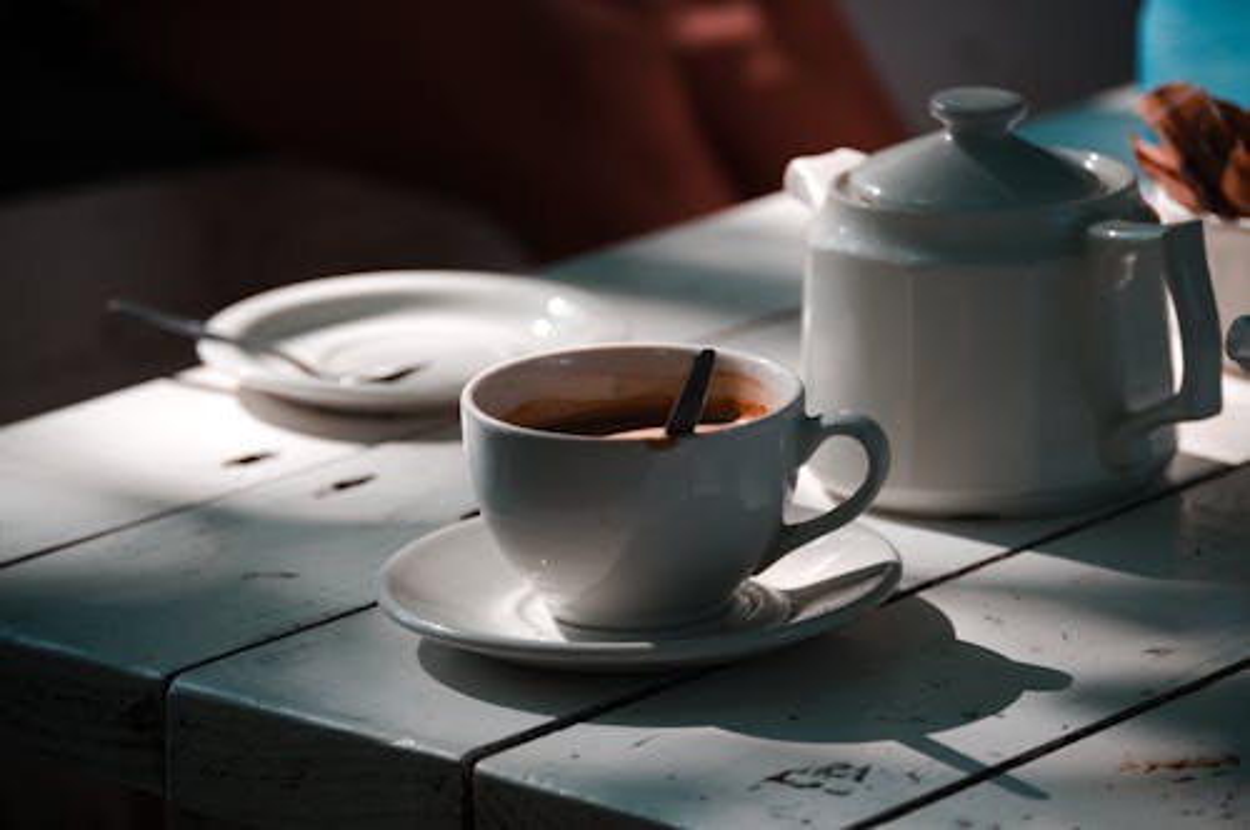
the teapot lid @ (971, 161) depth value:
118.2 centimeters
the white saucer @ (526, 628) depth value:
108.5 centimeters
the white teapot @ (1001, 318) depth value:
116.8 centimeters
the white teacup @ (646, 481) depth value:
104.8 centimeters
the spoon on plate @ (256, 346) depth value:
136.0 centimeters
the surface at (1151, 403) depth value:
118.9 centimeters
